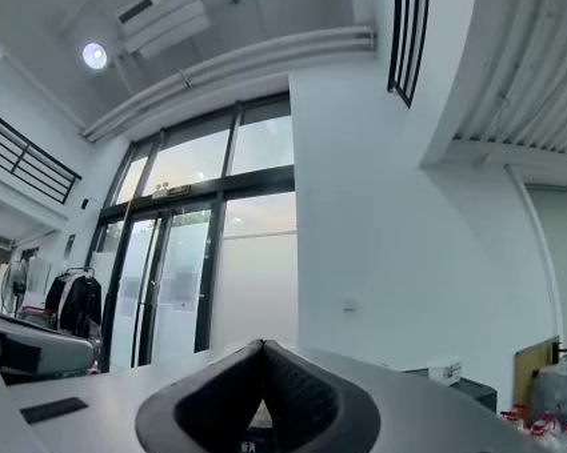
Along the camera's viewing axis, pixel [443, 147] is 145.6 centimetres out.
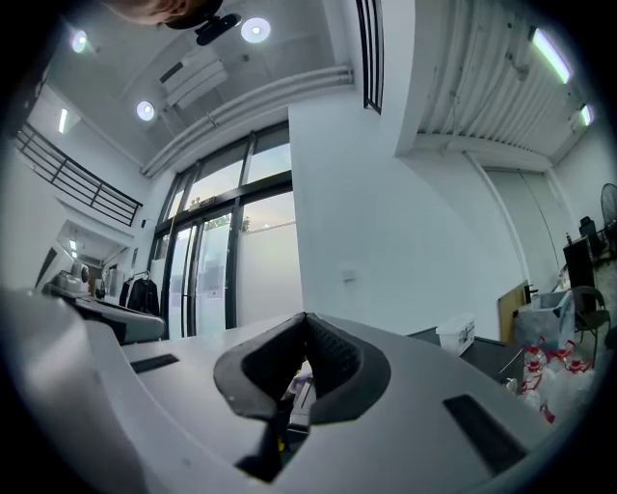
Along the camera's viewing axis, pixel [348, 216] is 123.3 centimetres out.
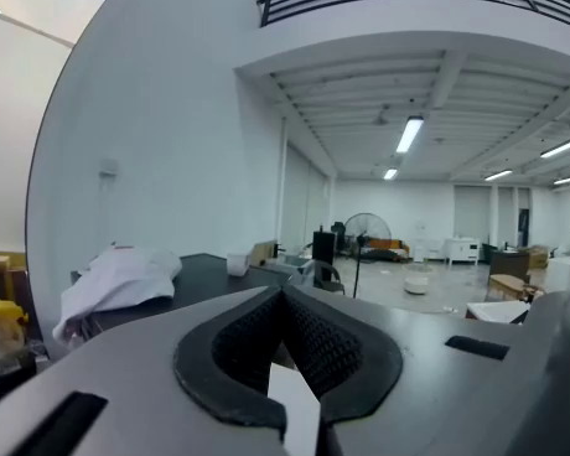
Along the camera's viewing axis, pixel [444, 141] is 279.8 centimetres out.
